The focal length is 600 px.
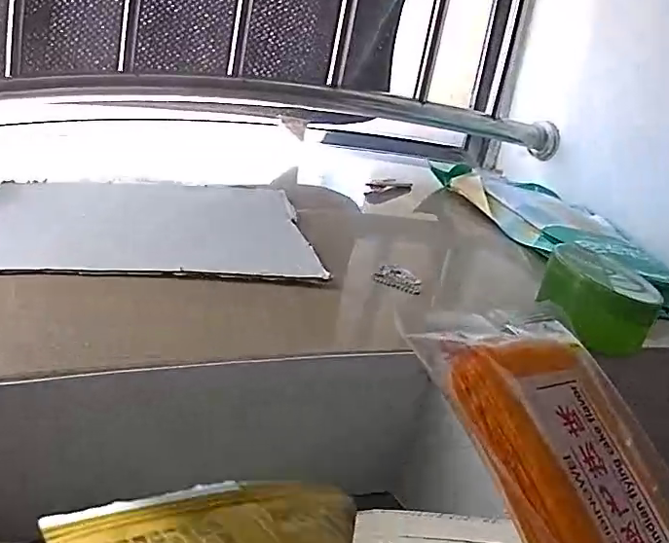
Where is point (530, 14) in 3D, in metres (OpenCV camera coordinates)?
(0.322, -0.440, 0.887)

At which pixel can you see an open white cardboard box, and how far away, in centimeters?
(173, 429), 29.9 centimeters

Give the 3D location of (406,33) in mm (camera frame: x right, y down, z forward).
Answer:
(103, -329, 768)

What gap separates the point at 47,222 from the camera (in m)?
0.439

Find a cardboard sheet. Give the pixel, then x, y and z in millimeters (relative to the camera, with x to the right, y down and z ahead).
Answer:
(134, 244), at (-141, -23, 417)

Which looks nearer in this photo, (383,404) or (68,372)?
(68,372)

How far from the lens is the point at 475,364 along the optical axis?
0.154m

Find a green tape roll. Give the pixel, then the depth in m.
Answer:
(602, 298), 0.423 m

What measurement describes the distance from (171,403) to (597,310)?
1.039 feet

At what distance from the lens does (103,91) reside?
623 mm

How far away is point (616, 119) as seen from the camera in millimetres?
766

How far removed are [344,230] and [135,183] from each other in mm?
201

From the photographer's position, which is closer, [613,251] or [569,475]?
[569,475]

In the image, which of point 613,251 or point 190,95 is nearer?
point 613,251

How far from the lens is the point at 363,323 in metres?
0.380

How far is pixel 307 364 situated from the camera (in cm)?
32.6

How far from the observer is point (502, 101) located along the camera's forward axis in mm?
943

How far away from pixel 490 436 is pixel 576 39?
85.8 cm

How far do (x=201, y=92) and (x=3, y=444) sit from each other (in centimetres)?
50.9

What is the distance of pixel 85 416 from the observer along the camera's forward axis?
0.274 meters
